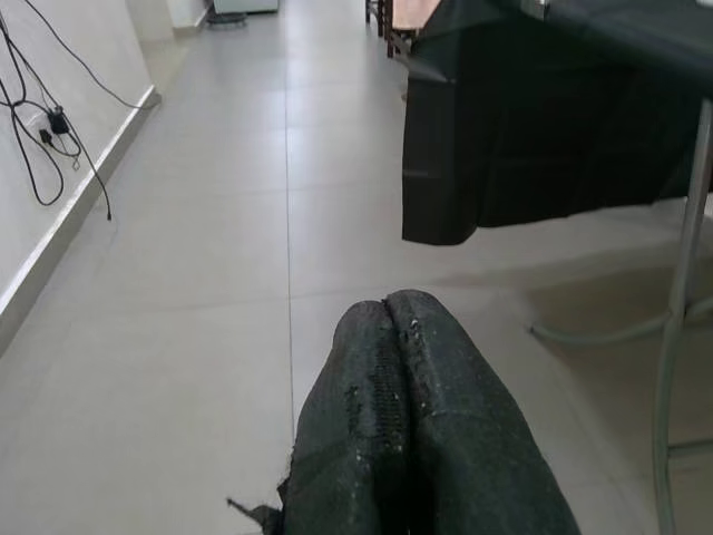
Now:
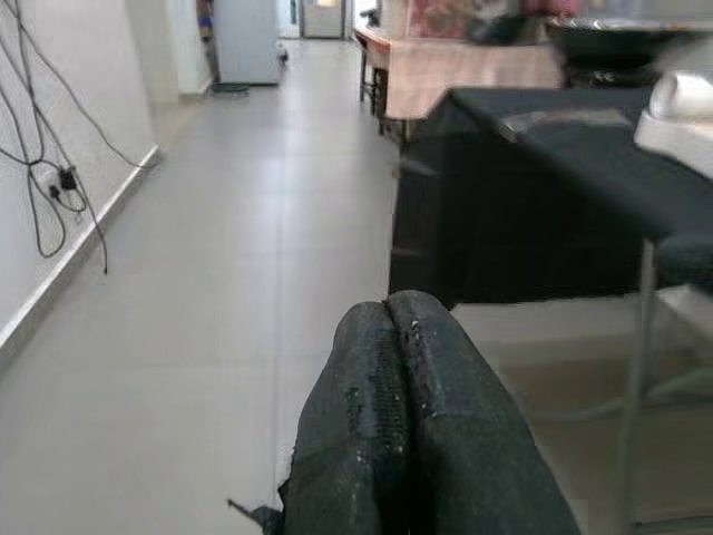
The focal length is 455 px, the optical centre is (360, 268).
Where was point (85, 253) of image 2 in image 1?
[87, 201]
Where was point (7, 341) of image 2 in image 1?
[14, 296]
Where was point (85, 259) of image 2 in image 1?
[88, 206]
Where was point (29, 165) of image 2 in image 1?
[12, 106]
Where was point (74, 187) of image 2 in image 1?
[66, 131]
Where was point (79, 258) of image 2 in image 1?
[82, 205]
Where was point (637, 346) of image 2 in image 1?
[682, 260]
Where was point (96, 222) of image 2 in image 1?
[94, 168]
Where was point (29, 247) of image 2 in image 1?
[26, 196]
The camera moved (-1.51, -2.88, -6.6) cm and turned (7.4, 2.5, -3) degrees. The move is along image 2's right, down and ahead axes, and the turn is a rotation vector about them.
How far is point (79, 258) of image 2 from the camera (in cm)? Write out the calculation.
Match in image 1: (82, 205)
Lens distortion: small
Corrected for the turn = (82, 205) rotated by (-7.4, -2.5, 3) degrees = (60, 248)
Shift in x = 60 − 79 = -19 px
Pixels from centre = 60 − 360 = -300 px
Depth = (focal length × move right − pixels from centre × move ahead) ÷ shift = (455 × (-1.51) − (-300) × (-6.6)) ÷ (-19) = (-687.05 − 1980) ÷ (-19) = -2667.05 ÷ (-19) = 140.4 cm
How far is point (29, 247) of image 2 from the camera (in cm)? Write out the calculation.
Match in image 1: (26, 196)
Lens distortion: small
Corrected for the turn = (26, 196) rotated by (-7.4, -2.5, 3) degrees = (3, 236)
Shift in x = 3 − 29 = -26 px
Pixels from centre = 3 − 360 = -357 px
Depth = (focal length × move right − pixels from centre × move ahead) ÷ shift = (455 × (-1.51) − (-357) × (-6.6)) ÷ (-26) = (-687.05 − 2356.2) ÷ (-26) = -3043.25 ÷ (-26) = 117.0 cm
